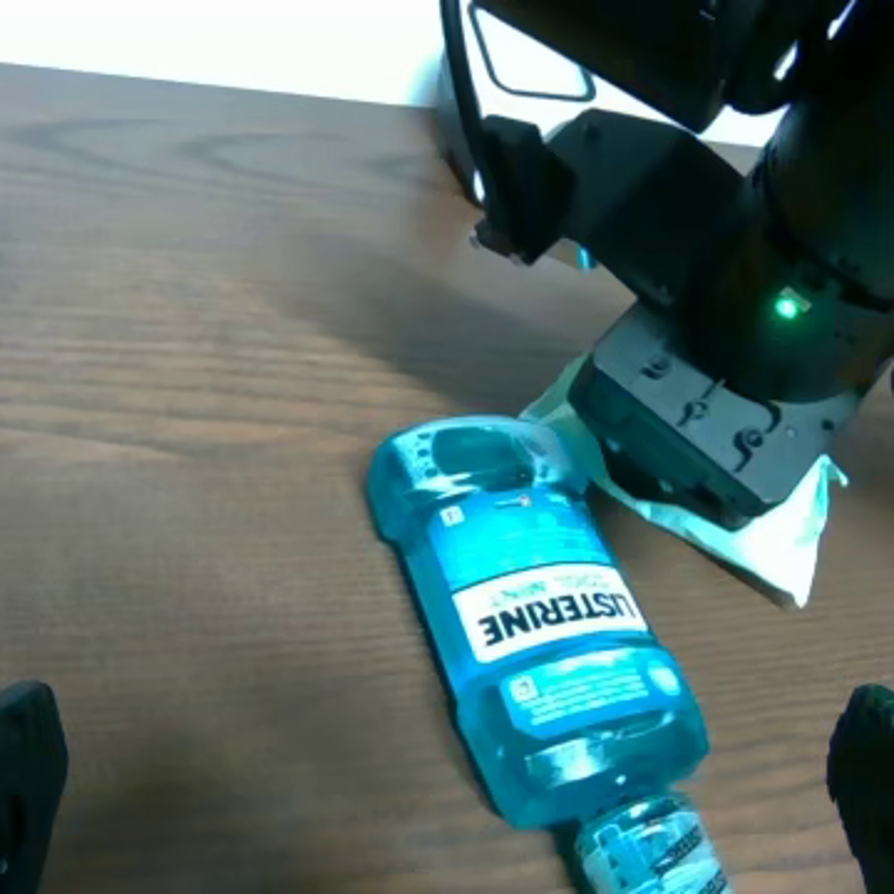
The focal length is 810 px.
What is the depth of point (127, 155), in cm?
44.8
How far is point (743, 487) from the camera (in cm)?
21.8
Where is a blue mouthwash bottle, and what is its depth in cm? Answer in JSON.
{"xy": [582, 731], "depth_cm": 20.9}
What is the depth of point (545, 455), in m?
0.285
